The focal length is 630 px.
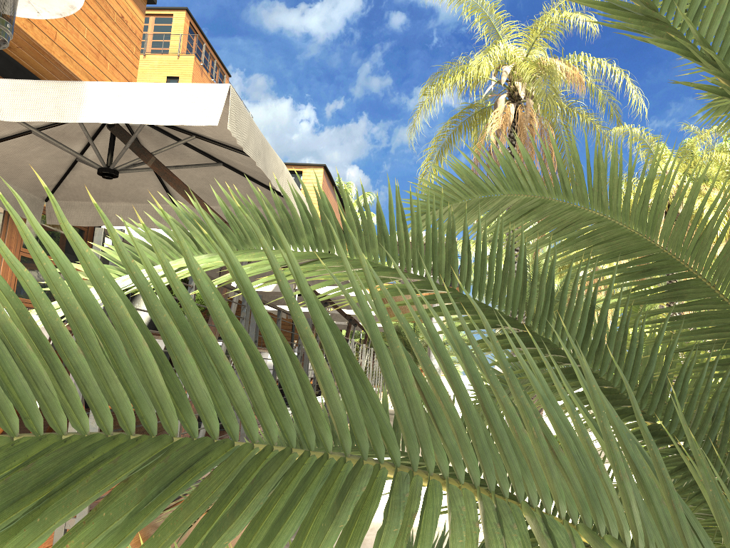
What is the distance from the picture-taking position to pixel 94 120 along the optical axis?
2.97m

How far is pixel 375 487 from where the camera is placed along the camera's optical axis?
1.85 ft

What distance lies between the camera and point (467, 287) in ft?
5.10

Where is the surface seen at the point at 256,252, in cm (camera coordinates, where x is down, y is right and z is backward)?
(-3, -29, -167)

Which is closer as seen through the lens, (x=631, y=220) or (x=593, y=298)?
(x=593, y=298)

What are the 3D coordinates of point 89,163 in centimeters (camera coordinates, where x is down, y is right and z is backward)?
(-65, -180, -414)

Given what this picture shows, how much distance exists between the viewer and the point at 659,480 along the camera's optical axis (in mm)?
779

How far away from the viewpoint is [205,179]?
5005 mm

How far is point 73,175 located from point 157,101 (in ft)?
8.44

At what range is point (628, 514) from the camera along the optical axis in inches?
27.5

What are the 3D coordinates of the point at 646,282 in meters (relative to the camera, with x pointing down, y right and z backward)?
(0.06, 0.85, -1.90)

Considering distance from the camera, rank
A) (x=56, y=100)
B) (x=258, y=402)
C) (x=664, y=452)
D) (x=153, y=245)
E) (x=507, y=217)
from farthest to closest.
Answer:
(x=56, y=100) > (x=507, y=217) > (x=664, y=452) > (x=153, y=245) > (x=258, y=402)

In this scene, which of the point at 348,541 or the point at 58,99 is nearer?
the point at 348,541

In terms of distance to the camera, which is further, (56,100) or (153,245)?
(56,100)

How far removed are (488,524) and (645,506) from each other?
0.30m

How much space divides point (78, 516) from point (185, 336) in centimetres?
153

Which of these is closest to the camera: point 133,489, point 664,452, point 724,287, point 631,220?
point 133,489

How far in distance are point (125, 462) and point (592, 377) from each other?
0.64 m

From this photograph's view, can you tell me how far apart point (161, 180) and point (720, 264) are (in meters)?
4.21

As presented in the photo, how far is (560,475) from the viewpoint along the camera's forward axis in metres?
0.70

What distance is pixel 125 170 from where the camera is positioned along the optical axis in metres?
4.28

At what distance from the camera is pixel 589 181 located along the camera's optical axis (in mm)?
2263

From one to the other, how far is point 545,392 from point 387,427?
259mm
